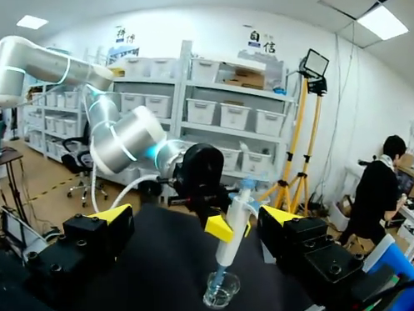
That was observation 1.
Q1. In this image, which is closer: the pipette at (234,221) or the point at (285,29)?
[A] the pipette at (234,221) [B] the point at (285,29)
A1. A

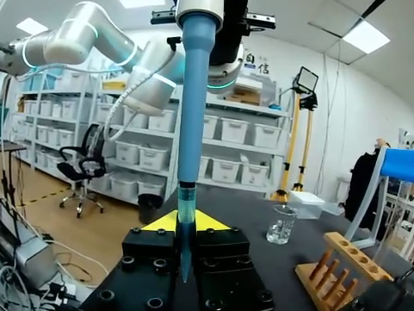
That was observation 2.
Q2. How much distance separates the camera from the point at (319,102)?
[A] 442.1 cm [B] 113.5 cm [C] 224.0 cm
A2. C

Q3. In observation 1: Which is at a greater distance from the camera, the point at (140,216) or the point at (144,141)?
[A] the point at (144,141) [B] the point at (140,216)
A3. B

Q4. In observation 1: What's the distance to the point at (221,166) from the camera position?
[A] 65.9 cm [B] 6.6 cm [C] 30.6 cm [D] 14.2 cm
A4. C

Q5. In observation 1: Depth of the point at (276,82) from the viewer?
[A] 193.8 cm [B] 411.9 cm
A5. A

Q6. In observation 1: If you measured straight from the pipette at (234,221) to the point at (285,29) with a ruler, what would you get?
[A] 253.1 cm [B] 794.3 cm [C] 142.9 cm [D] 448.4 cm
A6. A

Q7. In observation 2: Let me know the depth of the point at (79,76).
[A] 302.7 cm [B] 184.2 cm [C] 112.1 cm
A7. B

